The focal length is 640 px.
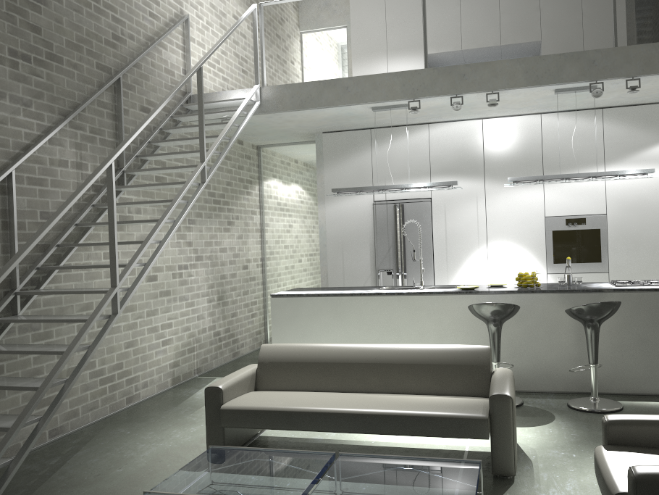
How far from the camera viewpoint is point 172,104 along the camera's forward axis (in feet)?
23.6

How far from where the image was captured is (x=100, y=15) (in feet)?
19.5

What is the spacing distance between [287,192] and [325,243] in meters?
1.26

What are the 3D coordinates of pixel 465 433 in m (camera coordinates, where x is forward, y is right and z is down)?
(3.96, 0.83, 1.14)

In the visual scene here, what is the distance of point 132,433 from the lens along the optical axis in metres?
5.30

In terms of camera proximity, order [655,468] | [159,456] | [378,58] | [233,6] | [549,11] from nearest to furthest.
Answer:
1. [655,468]
2. [159,456]
3. [233,6]
4. [549,11]
5. [378,58]

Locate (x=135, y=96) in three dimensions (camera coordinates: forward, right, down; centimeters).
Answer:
(647, -196, -152)

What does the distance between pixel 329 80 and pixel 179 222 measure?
8.65ft

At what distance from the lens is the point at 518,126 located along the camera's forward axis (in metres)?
7.95

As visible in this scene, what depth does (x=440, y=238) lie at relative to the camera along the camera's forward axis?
8.24 m

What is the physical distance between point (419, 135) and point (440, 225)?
118 cm

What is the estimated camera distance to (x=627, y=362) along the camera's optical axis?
5.92 meters

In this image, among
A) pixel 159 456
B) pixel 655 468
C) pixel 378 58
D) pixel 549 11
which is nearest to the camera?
pixel 655 468

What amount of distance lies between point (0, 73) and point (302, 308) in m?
3.53

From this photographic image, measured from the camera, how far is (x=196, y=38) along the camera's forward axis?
7.80m

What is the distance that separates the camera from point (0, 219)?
4697 millimetres

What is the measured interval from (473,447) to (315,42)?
8928mm

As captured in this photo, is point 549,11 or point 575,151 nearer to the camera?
point 575,151

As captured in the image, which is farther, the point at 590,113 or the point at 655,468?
the point at 590,113

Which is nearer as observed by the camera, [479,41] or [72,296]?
[72,296]

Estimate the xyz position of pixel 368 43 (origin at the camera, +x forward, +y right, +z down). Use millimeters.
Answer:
(10608, 653, -3365)

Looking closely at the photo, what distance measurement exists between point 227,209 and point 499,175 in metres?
3.53

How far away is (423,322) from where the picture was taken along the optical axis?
642 centimetres
